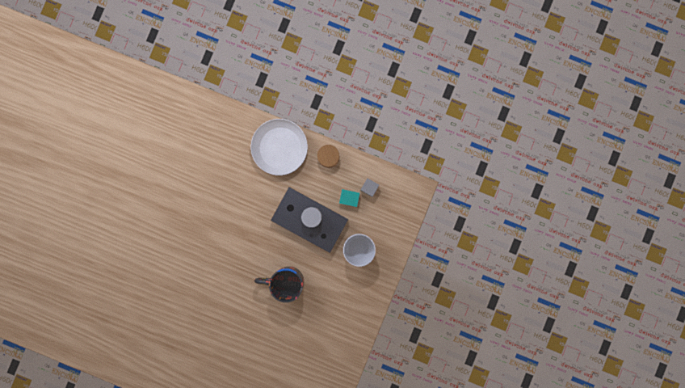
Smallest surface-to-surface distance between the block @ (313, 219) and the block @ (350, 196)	0.021m
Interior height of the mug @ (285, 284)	0.059m
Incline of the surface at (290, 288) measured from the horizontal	0°
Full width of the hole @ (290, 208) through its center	0.016m
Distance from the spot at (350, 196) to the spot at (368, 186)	0.044m
